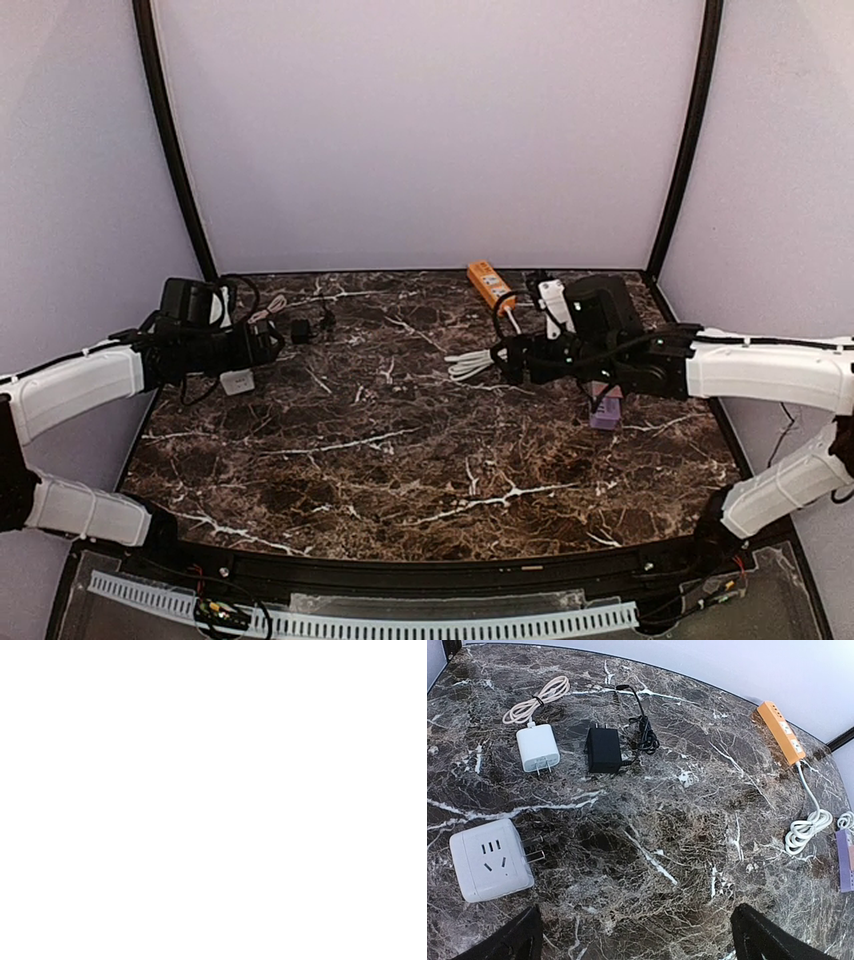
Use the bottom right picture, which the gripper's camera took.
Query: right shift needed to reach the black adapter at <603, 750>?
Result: No.
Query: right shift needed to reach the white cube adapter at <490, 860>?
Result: No.
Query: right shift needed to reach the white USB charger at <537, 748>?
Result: No.
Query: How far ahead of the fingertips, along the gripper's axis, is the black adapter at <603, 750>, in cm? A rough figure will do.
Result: Approximately 19 centimeters.
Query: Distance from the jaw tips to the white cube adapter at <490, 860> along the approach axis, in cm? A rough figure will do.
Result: About 5 centimeters.
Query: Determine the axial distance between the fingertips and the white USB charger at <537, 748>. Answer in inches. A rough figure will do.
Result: Still 6 inches.
